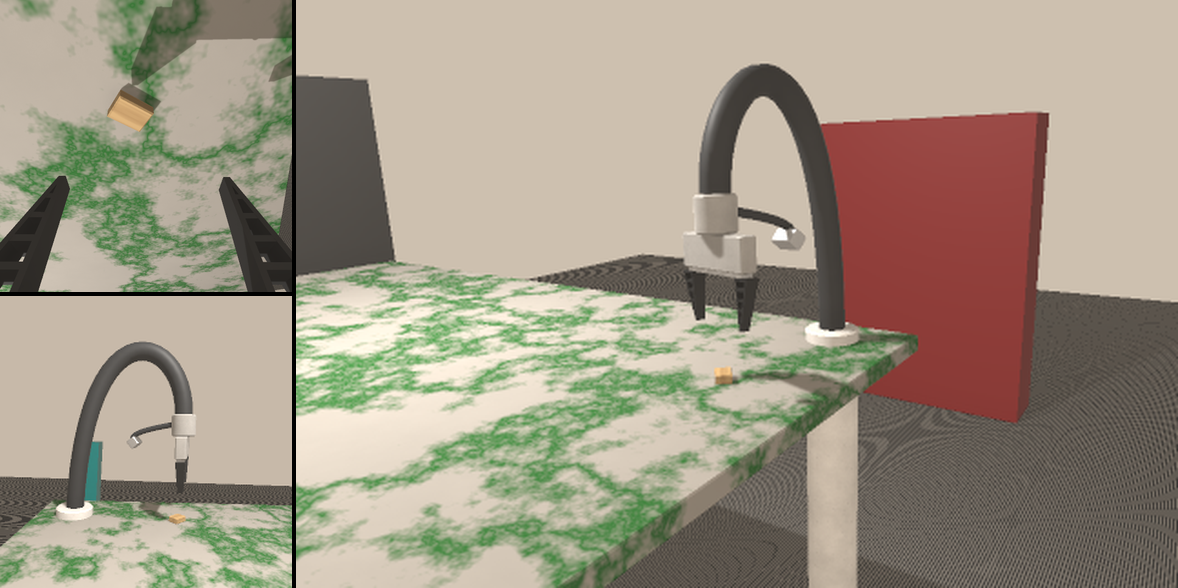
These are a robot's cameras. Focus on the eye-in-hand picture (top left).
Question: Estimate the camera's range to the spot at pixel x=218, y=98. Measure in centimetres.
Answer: 20cm.

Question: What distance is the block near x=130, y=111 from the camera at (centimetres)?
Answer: 19cm.

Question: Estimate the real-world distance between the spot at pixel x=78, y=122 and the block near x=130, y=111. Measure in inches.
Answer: 2in.

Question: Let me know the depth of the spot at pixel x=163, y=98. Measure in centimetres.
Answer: 20cm.

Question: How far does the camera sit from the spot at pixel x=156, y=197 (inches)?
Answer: 12in.

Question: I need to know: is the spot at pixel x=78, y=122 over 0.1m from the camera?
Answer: Yes.

